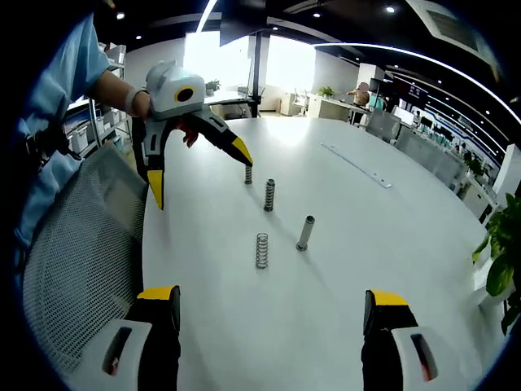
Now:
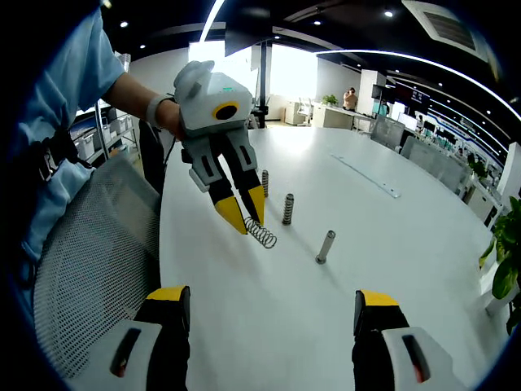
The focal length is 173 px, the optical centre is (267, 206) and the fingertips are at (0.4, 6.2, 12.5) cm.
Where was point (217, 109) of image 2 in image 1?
[178, 92]
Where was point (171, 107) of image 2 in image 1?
[144, 98]
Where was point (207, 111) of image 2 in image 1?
[171, 94]
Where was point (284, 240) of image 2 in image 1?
[265, 227]
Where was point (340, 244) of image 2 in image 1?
[324, 234]
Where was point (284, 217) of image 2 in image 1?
[266, 204]
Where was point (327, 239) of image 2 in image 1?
[306, 225]
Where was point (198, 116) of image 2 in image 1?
[163, 99]
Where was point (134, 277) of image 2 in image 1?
[119, 262]
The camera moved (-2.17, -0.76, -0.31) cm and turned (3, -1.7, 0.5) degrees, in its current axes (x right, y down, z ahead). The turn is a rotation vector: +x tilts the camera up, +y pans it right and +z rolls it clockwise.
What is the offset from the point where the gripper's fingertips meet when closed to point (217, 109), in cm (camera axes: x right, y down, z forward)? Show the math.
Same point in image 1: (178, 92)
Lens distortion: too large to triangulate
Depth by eye ≈ 14.0 cm
Right of the camera ≈ -4.7 cm
Down from the camera ≈ -9.2 cm
From the fingertips = (right, down, depth) − fingertips = (-4.7, -9.2, 14.0) − (0.4, 6.2, 12.5) = (-5.1, -15.4, 1.5) cm
Is that point where the fingertips would close? no
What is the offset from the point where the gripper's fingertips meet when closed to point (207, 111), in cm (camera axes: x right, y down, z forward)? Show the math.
Same point in image 1: (171, 94)
Lens distortion: too large to triangulate
Depth by eye ≈ 13.7 cm
Right of the camera ≈ -5.5 cm
Down from the camera ≈ -8.9 cm
From the fingertips = (right, down, depth) − fingertips = (-5.5, -8.9, 13.7) − (0.4, 6.2, 12.5) = (-5.9, -15.1, 1.2) cm
Is that point where the fingertips would close? no
